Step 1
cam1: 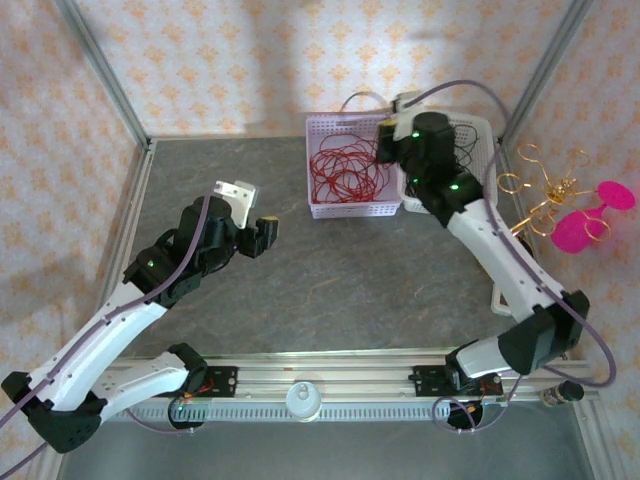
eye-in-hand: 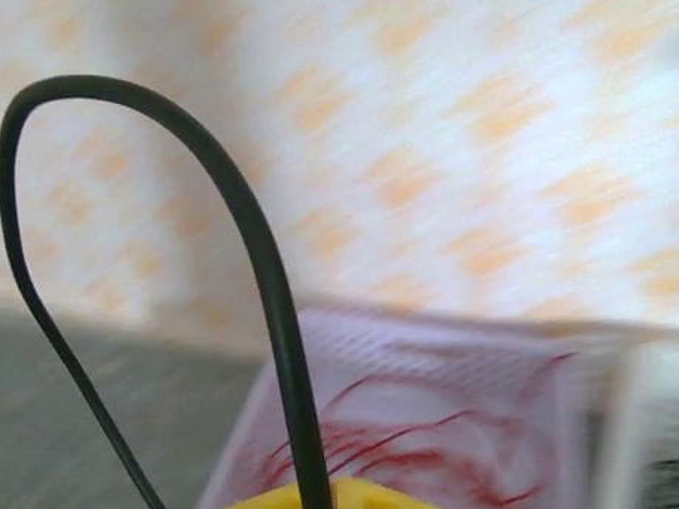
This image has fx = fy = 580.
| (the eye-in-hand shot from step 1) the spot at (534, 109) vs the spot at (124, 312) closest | the spot at (534, 109) |
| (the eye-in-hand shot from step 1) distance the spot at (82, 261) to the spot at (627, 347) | 571 millimetres |
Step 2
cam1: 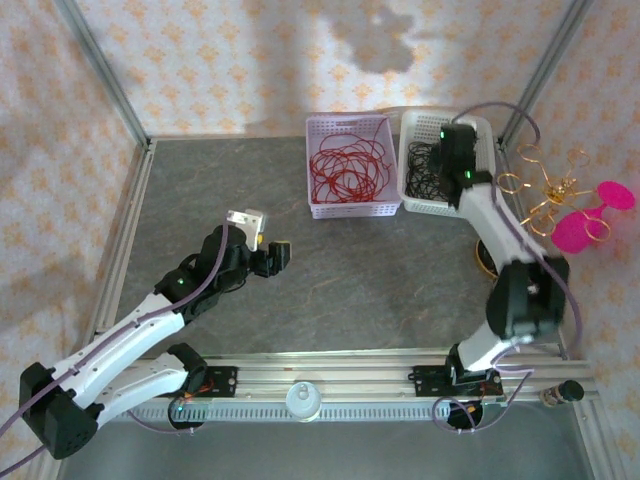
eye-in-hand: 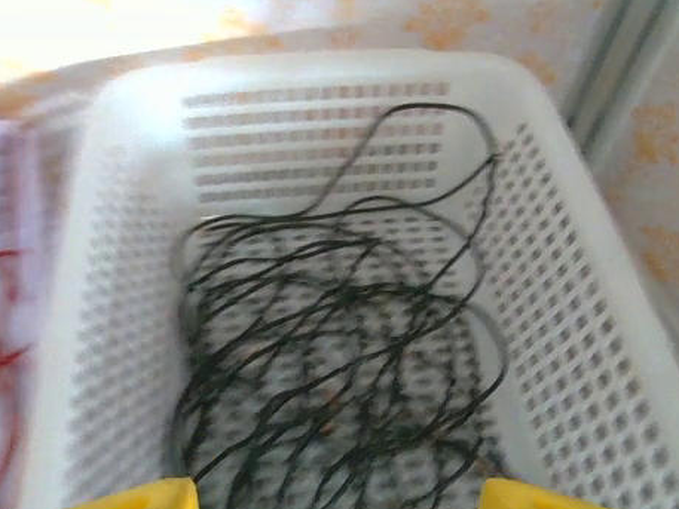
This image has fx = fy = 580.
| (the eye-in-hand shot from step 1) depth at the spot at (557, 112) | 403 millimetres |
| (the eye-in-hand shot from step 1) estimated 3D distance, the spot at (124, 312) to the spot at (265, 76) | 371 millimetres |
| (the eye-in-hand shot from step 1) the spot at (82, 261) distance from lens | 659 millimetres |
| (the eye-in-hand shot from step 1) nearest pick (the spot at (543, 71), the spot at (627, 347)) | the spot at (543, 71) |
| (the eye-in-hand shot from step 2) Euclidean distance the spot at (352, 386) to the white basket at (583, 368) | 125 millimetres |
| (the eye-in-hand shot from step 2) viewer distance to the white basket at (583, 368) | 290 millimetres |
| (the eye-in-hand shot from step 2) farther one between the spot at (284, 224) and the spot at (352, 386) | the spot at (284, 224) |
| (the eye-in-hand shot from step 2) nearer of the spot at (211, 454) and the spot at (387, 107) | the spot at (211, 454) |
